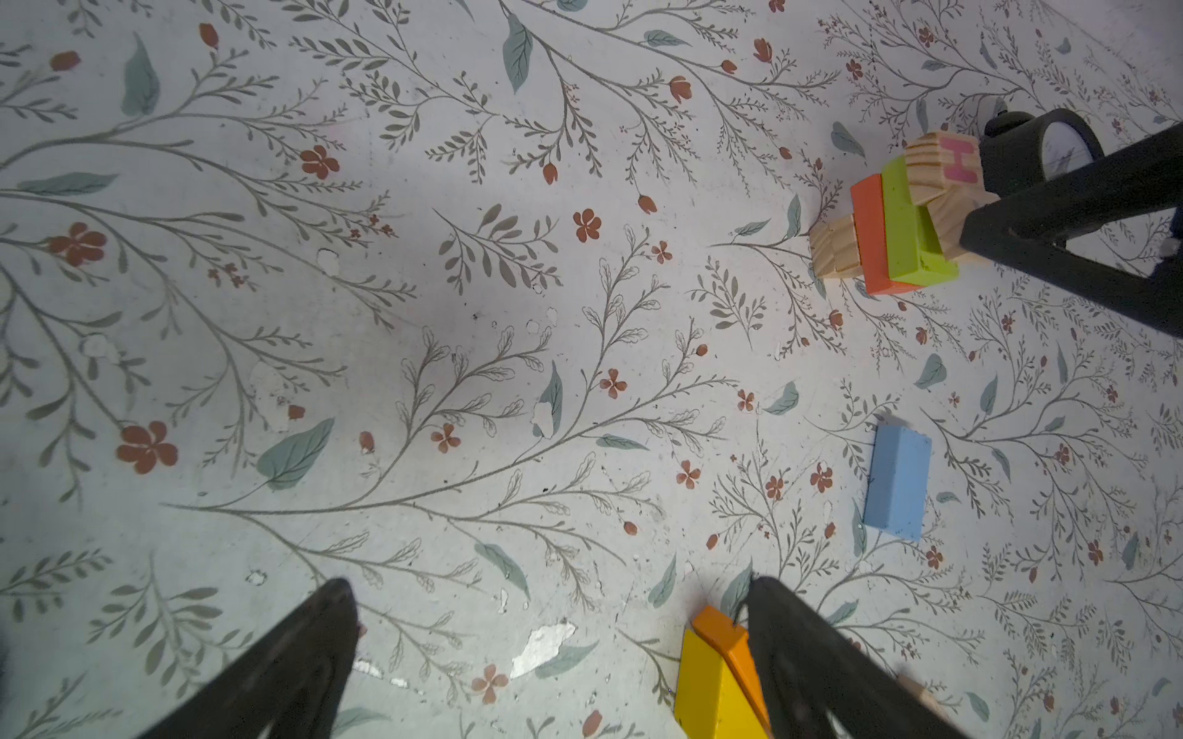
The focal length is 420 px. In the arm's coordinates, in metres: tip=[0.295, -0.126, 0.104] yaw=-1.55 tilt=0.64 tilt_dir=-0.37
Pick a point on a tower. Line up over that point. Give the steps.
Tower: at (897, 230)
Where the gripper would land: (491, 510)
Gap right in the image ≈ 0.202 m
Gap up in the image ≈ 0.130 m
Image right, in the arm's axes = (cos(yaw), sin(yaw)) = (cos(-1.55), sin(-1.55)) = (0.021, -1.000)
Image up, in the arm's axes = (-sin(yaw), cos(yaw)) = (1.000, 0.021)
Move = gap right · image right + gap up · image up = 0.202 · (0.021, -1.000) + 0.130 · (1.000, 0.021) = (0.134, -0.199) m
New position = tip + move = (0.295, -0.126) + (0.134, -0.199) = (0.429, -0.325) m
Distance to move = √(0.134² + (-0.199)²) = 0.240 m
Lined up already (within 0.02 m)? 0.240 ≥ 0.02, so no
